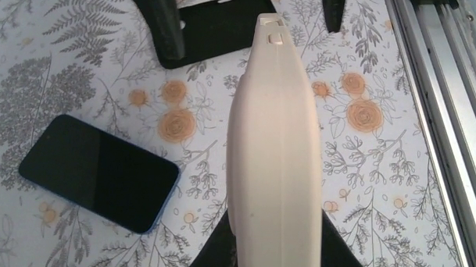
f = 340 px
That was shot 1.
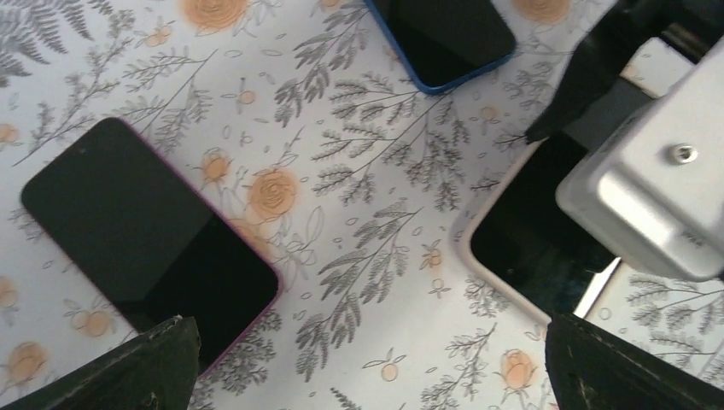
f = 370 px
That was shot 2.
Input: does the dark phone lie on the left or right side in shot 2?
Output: left
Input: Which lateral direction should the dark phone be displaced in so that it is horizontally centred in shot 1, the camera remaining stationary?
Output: right
